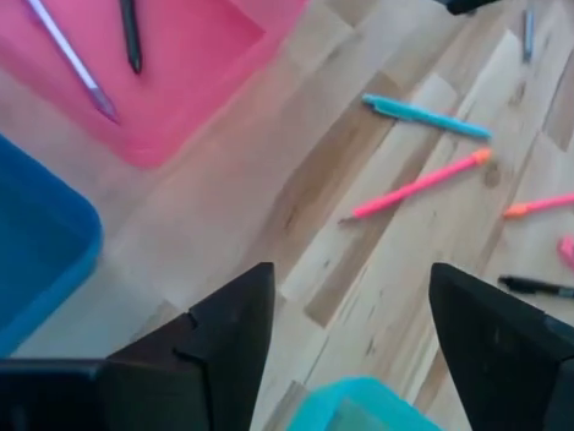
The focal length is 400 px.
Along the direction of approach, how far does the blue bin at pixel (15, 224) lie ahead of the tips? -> The blue bin at pixel (15, 224) is 12 centimeters ahead.
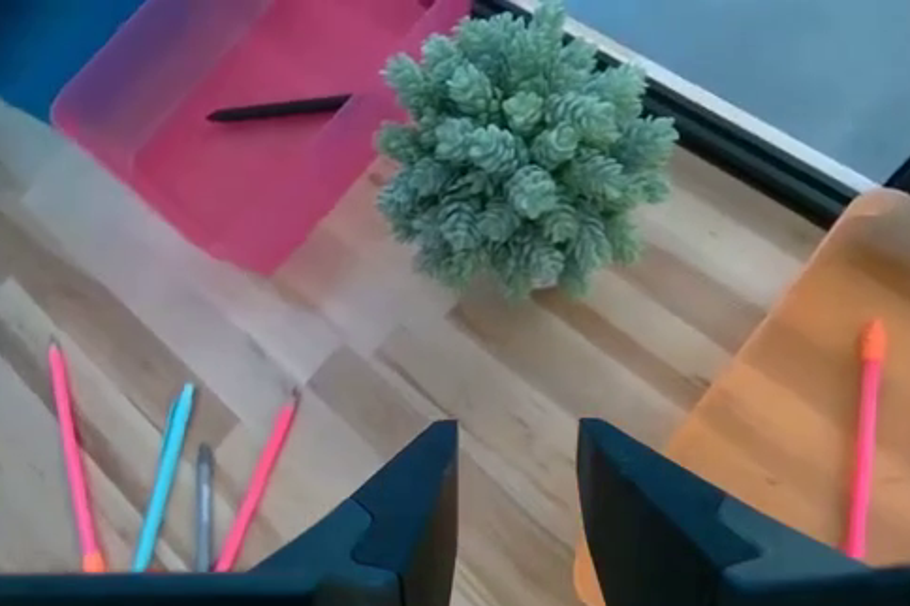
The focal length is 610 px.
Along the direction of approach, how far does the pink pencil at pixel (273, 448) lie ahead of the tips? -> The pink pencil at pixel (273, 448) is 24 centimeters ahead.
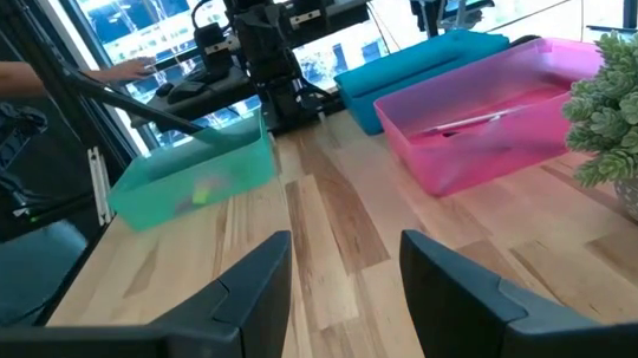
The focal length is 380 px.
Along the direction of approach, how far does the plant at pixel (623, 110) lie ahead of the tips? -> The plant at pixel (623, 110) is 14 centimeters ahead.
